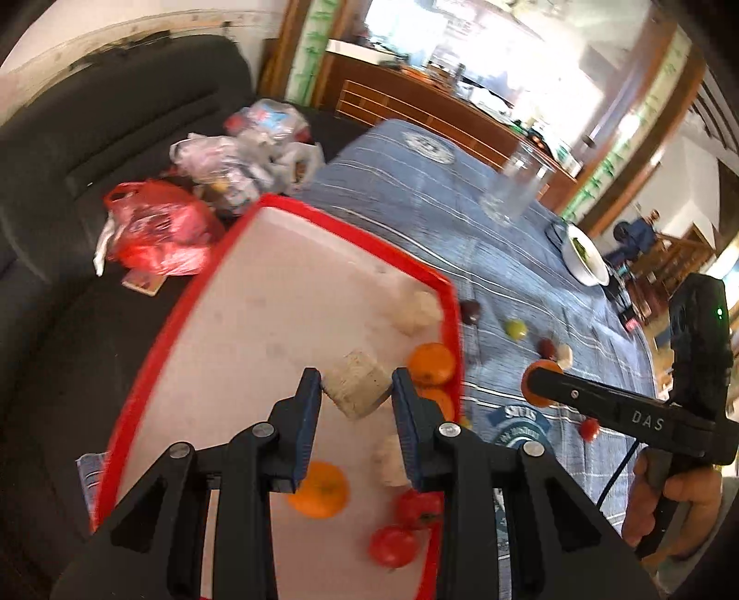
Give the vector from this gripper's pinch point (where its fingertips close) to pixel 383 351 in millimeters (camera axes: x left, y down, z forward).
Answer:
(-22, 4, 97)

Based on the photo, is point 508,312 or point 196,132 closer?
point 508,312

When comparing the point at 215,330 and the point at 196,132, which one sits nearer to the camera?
the point at 215,330

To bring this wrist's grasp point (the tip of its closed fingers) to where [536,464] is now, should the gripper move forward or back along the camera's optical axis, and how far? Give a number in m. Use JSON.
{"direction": "back", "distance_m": 0.073}

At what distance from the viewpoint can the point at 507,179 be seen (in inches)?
15.52

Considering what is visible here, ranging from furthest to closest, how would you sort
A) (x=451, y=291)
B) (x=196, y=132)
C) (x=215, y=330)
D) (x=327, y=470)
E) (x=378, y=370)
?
(x=196, y=132), (x=451, y=291), (x=215, y=330), (x=327, y=470), (x=378, y=370)

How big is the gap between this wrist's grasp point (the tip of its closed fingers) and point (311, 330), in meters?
0.09

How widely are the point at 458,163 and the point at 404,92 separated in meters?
0.63

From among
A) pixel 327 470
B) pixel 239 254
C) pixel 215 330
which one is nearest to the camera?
pixel 327 470

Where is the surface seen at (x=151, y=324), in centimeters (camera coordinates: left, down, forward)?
(42.4, 4.4, 48.1)

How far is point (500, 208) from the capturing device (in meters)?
0.44

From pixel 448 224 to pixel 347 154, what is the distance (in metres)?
0.20

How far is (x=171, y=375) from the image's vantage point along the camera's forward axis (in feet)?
0.48

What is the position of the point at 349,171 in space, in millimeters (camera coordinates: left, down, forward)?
(9, -187, 373)

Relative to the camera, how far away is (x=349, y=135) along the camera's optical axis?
3.124 feet

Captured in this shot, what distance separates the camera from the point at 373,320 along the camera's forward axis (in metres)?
0.24

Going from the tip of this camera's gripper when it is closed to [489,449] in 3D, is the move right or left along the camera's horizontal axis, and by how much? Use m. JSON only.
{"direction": "right", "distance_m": 0.040}

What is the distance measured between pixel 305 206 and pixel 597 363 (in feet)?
1.63

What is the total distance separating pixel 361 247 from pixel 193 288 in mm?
155

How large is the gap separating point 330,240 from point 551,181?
1.21 m

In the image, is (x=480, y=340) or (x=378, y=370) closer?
(x=378, y=370)

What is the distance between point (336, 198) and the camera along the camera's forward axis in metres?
0.32

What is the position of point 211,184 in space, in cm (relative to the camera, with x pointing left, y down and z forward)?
(36.7, -30.1, 61.4)

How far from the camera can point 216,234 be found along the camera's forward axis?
1.872 feet

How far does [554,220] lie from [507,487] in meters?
0.76

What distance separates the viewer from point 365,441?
0.589ft

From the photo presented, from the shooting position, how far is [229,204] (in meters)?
0.65
